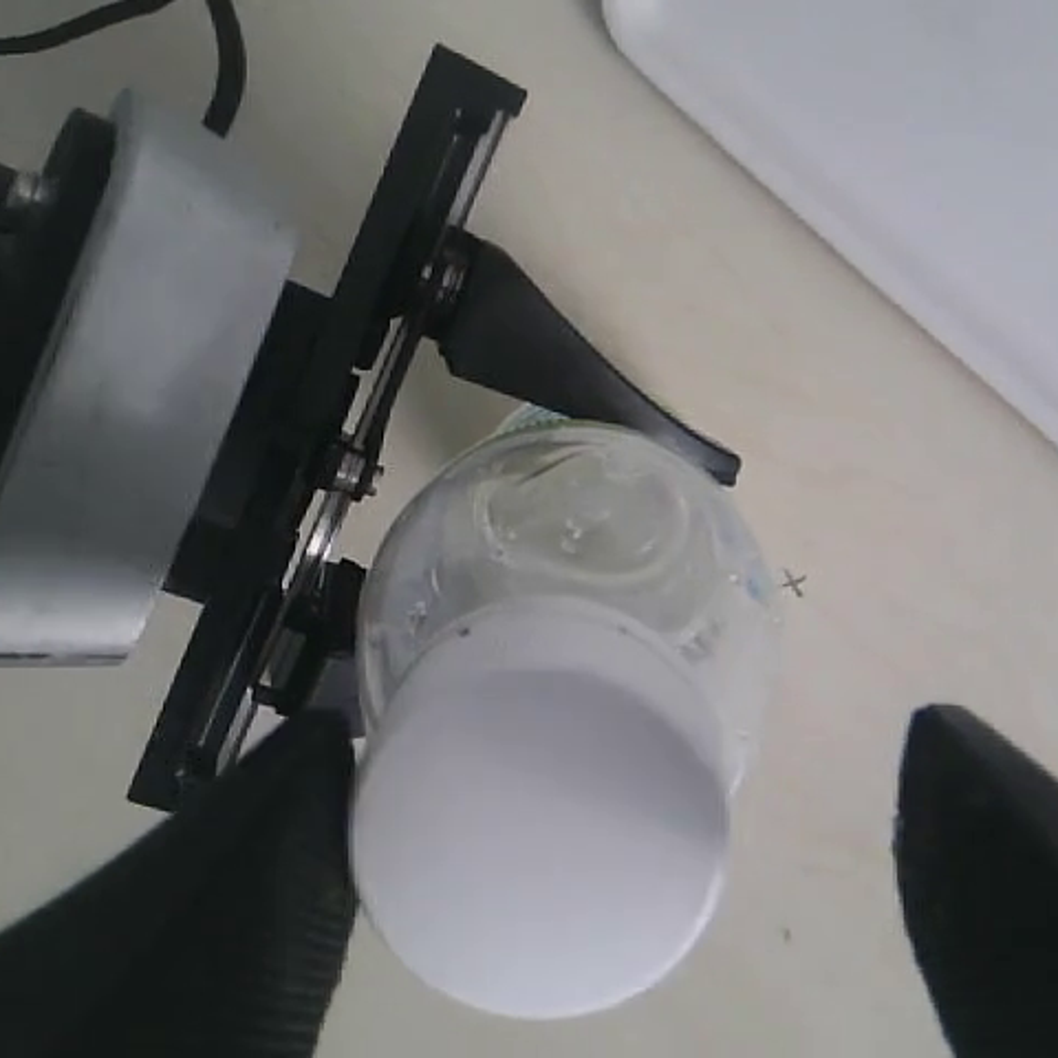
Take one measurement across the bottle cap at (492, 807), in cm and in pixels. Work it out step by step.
Real size ≈ 3.7 cm
Edge pixels: (355, 807), (726, 807)
Size in the image = 726 - 355 = 371 px
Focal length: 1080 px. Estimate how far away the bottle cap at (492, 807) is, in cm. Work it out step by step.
Distance = focal length · real size / size in the image = 1080 · 3.7 / 371 = 10.8 cm
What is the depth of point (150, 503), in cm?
14.0
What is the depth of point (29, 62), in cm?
37.5
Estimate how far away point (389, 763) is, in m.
0.11
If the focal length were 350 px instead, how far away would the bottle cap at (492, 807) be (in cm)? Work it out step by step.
Distance = focal length · real size / size in the image = 350 · 3.7 / 371 = 3.5 cm
